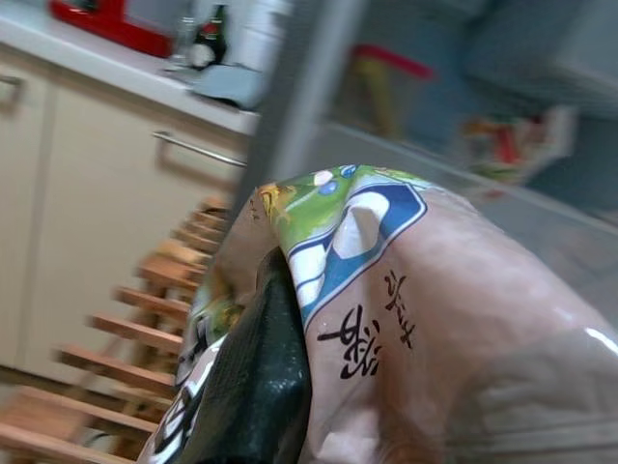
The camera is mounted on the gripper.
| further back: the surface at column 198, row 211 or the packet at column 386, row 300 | The surface at column 198, row 211. |
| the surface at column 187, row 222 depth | 23 in. |
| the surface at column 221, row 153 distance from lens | 27 in. |
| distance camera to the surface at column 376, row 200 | 3 in. |
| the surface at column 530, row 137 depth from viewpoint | 14 in. |
